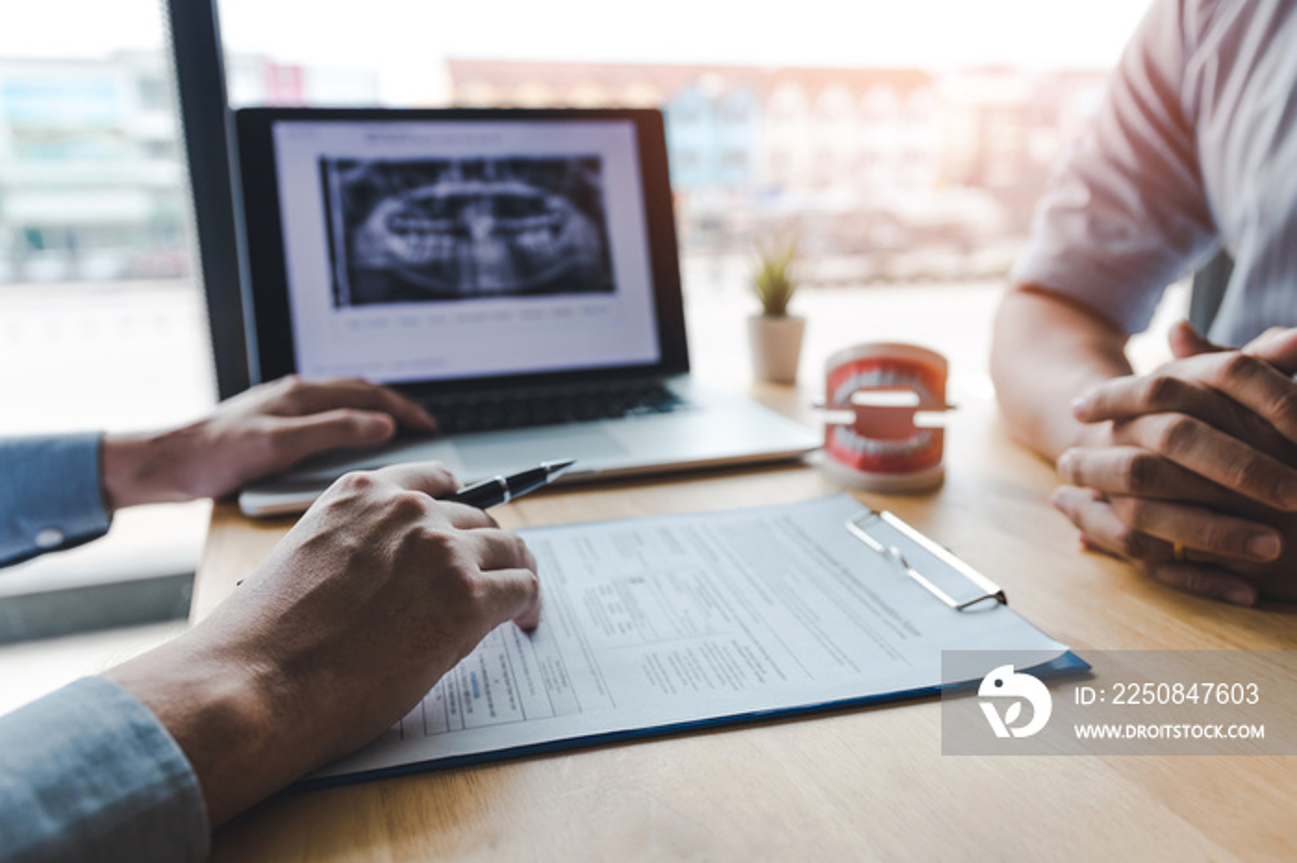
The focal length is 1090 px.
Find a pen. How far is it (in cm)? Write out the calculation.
Location: (506, 486)
Opposite edges: (236, 582), (573, 463)
Size in pixels = sqrt((573 - 236)^2 + (582 - 463)^2) = 357 px
Actual size ≈ 14.4 cm
Distance from the camera = focal length * actual size / size in pixels = 1090 * 14.4 / 357 = 44.0 cm
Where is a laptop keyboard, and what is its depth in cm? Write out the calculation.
Location: (551, 406)
Opposite edges: (432, 413), (679, 397)
Size in pixels = sqrt((679 - 432)^2 + (413 - 397)^2) = 248 px
Actual size ≈ 14.8 cm
Distance from the camera = focal length * actual size / size in pixels = 1090 * 14.8 / 248 = 65.0 cm
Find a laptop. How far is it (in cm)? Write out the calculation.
Location: (486, 291)
Opposite edges: (241, 186), (814, 436)
Size in pixels = sqrt((814 - 241)^2 + (436 - 186)^2) = 625 px
Actual size ≈ 38.0 cm
Distance from the camera = focal length * actual size / size in pixels = 1090 * 38.0 / 625 = 66.3 cm
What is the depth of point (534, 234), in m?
0.68
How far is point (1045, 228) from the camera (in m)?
0.67
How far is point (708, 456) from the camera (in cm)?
56.1
